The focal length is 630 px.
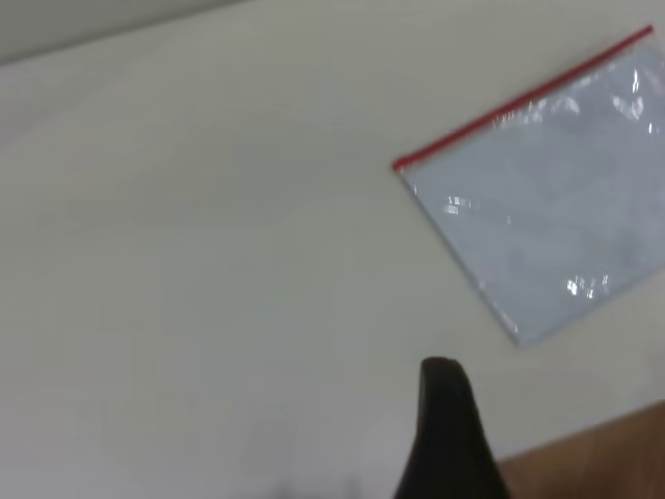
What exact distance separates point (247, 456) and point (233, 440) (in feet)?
0.07

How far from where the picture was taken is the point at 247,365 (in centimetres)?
61.4

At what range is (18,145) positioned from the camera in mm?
677

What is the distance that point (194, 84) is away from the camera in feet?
2.32

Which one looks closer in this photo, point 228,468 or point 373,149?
point 228,468

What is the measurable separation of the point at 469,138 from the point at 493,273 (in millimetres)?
154

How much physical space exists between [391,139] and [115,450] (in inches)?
16.37

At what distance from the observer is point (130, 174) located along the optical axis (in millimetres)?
672

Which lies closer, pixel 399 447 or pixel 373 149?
pixel 399 447

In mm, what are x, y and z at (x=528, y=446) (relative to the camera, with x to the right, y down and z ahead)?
(176, 177, 599)

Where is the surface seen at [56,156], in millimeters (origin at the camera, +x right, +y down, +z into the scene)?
(-297, -106, 675)

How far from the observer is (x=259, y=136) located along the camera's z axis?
0.69 m

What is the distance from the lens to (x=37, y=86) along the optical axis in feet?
2.29

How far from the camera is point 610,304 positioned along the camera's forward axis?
645 mm

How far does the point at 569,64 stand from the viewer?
72.9 cm

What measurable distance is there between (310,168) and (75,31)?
30.5 centimetres

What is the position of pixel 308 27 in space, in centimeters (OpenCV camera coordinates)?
(-3.6, -26.4, 73.5)

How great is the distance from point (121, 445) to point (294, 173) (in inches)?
12.47

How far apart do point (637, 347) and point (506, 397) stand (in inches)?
5.57

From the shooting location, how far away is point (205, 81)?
0.71 meters
